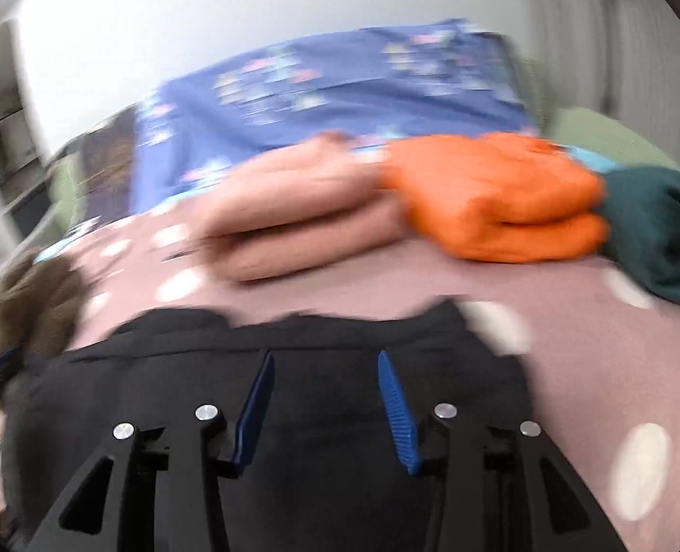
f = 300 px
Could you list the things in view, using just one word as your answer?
Fabrics

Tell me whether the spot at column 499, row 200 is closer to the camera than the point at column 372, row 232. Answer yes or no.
Yes

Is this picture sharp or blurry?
The fabrics look blurry, as if the camera was moving.

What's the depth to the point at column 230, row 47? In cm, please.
Approximately 85.0 cm

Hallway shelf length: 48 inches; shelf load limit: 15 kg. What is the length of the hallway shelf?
The hallway shelf is 48 inches long.

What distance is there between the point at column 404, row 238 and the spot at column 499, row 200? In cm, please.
Approximately 11.7 cm

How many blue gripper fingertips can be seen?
Two blue fingertips.

